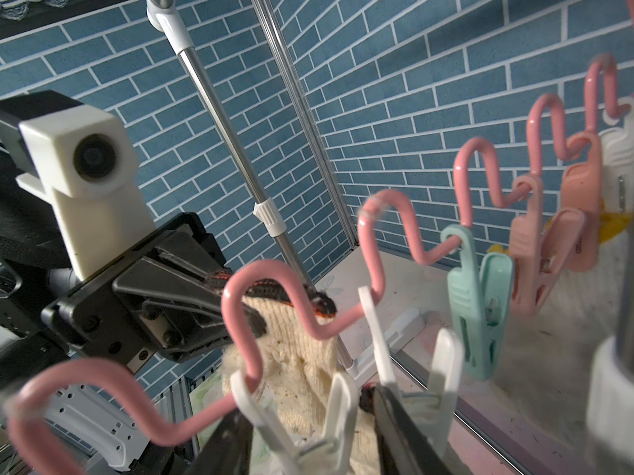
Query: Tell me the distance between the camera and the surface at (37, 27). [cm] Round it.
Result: It's about 52 centimeters away.
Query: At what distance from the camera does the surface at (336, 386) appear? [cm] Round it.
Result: It's 10 centimeters away.
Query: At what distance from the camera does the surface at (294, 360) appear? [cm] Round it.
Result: Depth: 14 centimeters.
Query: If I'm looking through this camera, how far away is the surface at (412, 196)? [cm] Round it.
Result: 71 centimeters from the camera.
